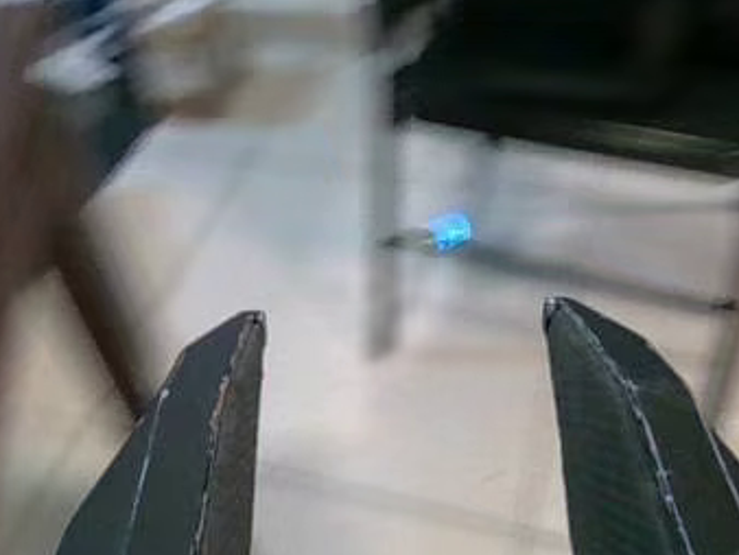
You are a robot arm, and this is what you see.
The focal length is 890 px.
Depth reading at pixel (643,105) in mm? 849
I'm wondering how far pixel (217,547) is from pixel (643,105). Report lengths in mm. 837
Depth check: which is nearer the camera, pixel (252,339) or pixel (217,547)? pixel (217,547)
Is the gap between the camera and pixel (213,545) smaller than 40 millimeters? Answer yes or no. no
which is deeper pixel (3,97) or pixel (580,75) pixel (580,75)
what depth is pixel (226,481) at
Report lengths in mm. 85
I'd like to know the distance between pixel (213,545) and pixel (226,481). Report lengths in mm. 8
